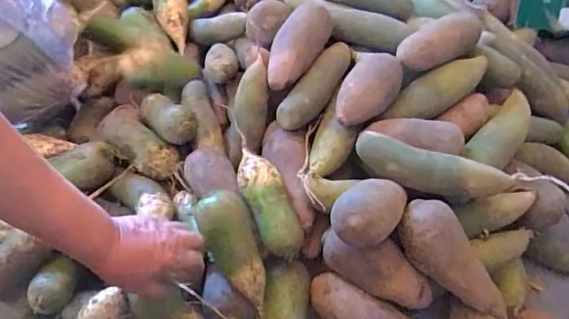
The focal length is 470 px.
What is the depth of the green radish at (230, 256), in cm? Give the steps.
Endpoints: (218, 190), (257, 308)
Actual span ~ 15.8 cm
Span in pixels = sqrt((257 - 218)**2 + (308 - 190)**2) = 124 px
Distance = focal length * actual span / span in pixels = 470 * 15.8 / 124 = 59.9 cm
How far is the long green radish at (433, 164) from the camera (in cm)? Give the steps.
Endpoints: (355, 142), (511, 186)
Actual span ~ 20.9 cm
Span in pixels = sqrt((511 - 355)**2 + (186 - 142)**2) = 162 px
Distance = focal length * actual span / span in pixels = 470 * 20.9 / 162 = 60.6 cm
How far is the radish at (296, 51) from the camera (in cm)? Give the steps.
Endpoints: (326, 9), (268, 84)
Actual span ~ 14.3 cm
Span in pixels = sqrt((326 - 268)**2 + (84 - 9)**2) = 95 px
Distance = focal length * actual span / span in pixels = 470 * 14.3 / 95 = 70.7 cm
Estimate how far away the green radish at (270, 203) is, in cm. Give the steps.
Endpoints: (245, 147), (293, 258)
Actual span ~ 16.5 cm
Span in pixels = sqrt((293 - 245)**2 + (258 - 147)**2) = 121 px
Distance = focal length * actual span / span in pixels = 470 * 16.5 / 121 = 64.1 cm
